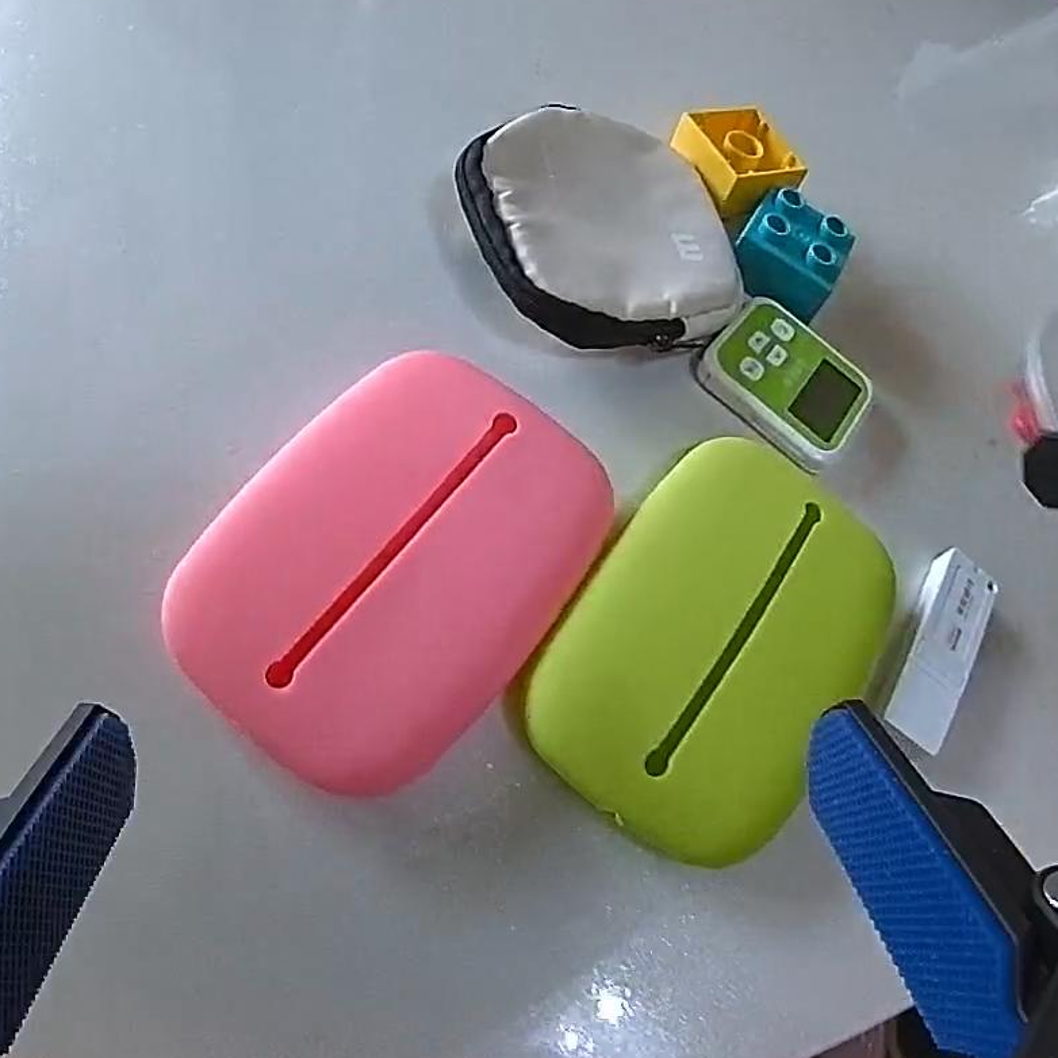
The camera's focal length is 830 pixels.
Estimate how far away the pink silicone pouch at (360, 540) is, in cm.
17.4
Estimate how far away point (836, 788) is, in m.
0.10
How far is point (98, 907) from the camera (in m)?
0.14
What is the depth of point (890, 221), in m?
0.27
